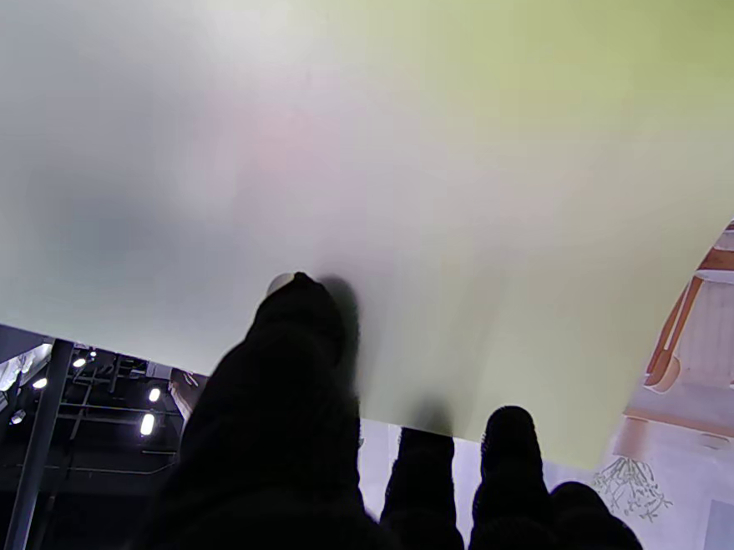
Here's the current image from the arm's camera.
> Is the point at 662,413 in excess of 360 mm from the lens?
yes
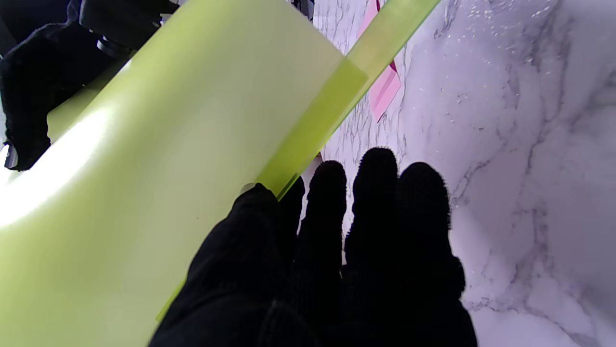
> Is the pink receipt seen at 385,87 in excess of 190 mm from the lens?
yes
